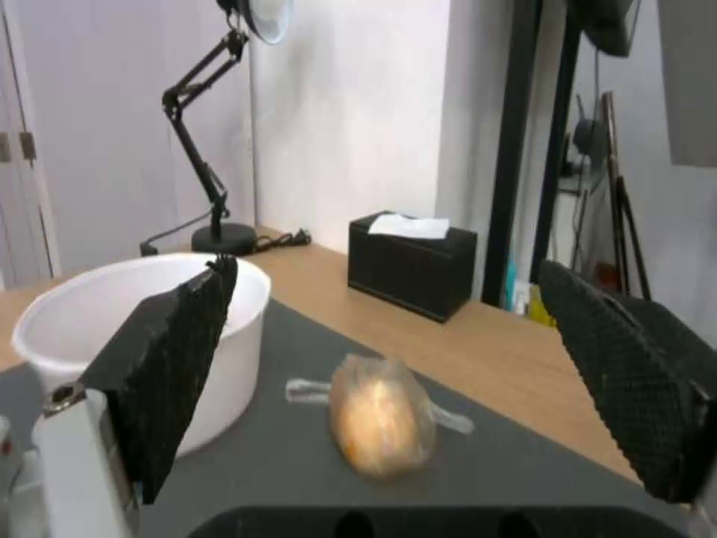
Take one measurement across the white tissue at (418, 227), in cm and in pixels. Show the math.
Physical size ≈ 13.0 cm
Edge pixels: (373, 223), (448, 230)
Size in pixels = √((448 - 373)² + (230 - 223)²) = 75 px
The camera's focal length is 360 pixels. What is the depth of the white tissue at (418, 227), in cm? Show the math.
Depth = focal length × physical size / size in pixels = 360 × 13.0 / 75 = 62.4 cm
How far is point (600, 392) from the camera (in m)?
0.09
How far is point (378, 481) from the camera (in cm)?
34.1
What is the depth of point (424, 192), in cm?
70.6
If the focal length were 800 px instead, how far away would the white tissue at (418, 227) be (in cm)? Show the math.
Depth = focal length × physical size / size in pixels = 800 × 13.0 / 75 = 138.7 cm
